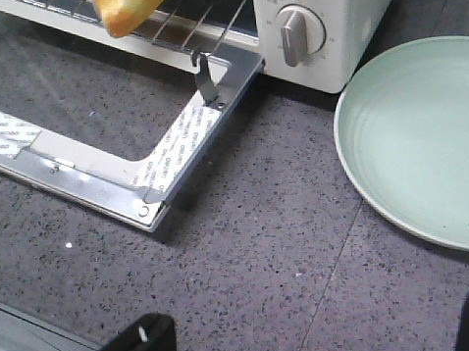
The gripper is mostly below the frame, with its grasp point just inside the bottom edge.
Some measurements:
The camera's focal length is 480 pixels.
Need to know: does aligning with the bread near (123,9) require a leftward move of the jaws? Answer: yes
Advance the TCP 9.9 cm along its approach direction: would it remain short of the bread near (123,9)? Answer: yes
